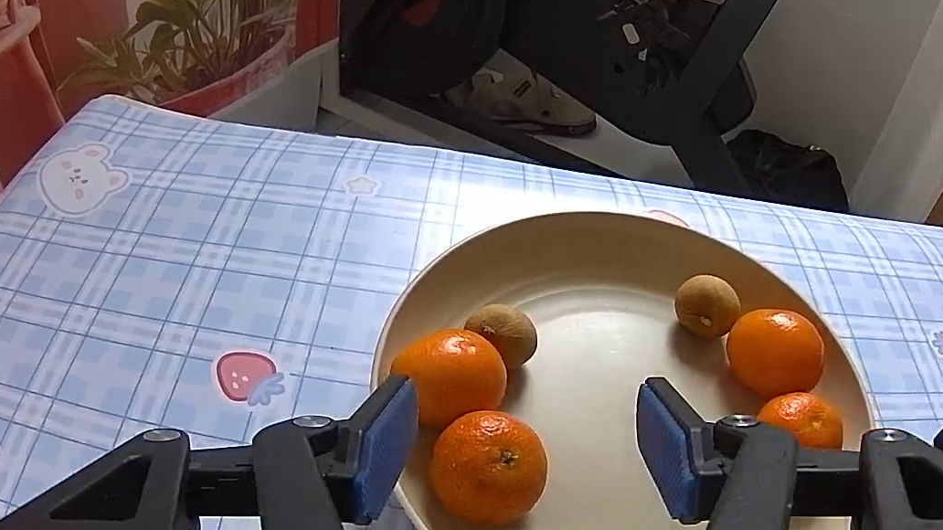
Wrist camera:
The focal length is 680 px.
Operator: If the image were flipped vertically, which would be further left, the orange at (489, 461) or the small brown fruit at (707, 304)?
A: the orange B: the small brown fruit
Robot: A: the orange
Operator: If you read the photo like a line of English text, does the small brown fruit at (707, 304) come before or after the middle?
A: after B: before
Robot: A: after
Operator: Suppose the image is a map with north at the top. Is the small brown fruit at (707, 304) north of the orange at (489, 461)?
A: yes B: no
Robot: A: yes
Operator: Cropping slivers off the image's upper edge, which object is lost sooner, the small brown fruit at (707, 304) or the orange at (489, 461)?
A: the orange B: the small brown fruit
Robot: B: the small brown fruit
